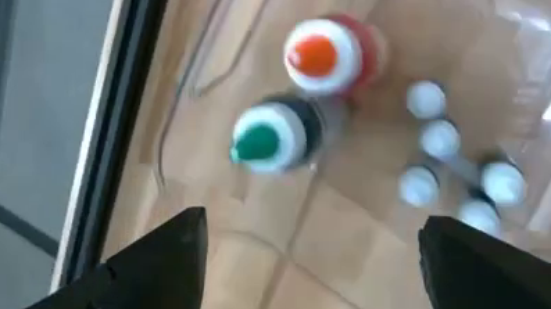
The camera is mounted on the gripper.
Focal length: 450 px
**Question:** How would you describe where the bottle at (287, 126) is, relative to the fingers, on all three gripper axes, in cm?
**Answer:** left by 0.6 cm, up by 0.3 cm and forward by 7.7 cm

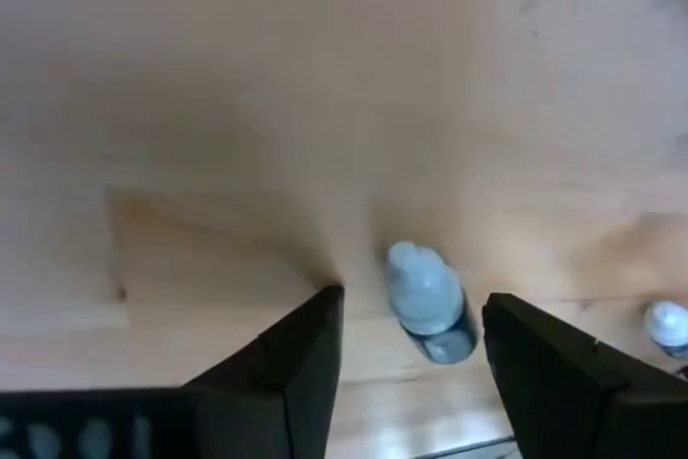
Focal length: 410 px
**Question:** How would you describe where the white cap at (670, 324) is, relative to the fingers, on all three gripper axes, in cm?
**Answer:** right by 10.0 cm, down by 2.9 cm and forward by 3.6 cm

